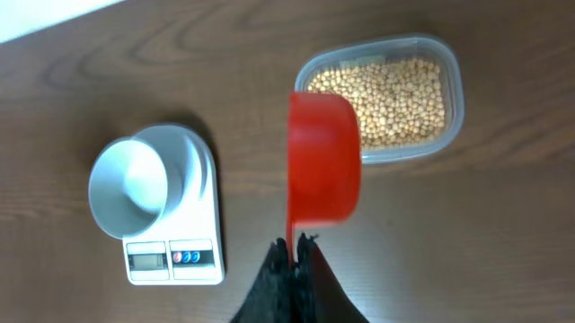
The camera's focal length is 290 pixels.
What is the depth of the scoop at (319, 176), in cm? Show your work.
Real size ≈ 2.6 cm
Edges: (287, 176), (359, 177)
Size in the image = sqrt((359 - 287)^2 + (177 - 176)^2) = 72 px
Distance = focal length * real size / size in the image = 290 * 2.6 / 72 = 10.5 cm
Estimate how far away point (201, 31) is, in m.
0.439
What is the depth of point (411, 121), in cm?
29.9
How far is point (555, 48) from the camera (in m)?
0.312
